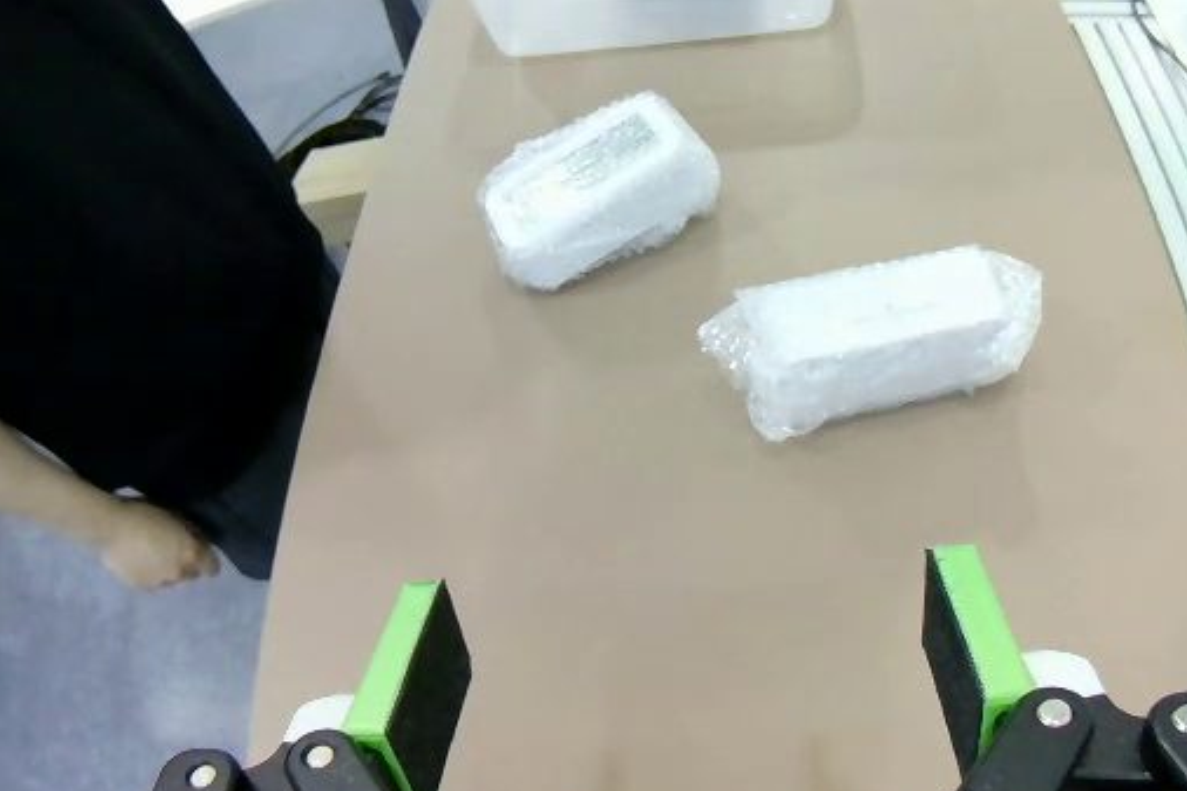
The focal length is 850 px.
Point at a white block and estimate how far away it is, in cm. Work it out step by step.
Location: (885, 334)
Opposite edges: (732, 372), (1041, 291)
Size in the image = √((1041 - 732)² + (372 - 291)²) = 319 px
Real size ≈ 17.0 cm
Distance from the camera = focal length × real size / size in the image = 850 × 17.0 / 319 = 45.3 cm
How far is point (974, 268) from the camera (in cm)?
44.2
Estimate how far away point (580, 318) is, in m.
0.561
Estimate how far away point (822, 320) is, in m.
0.440
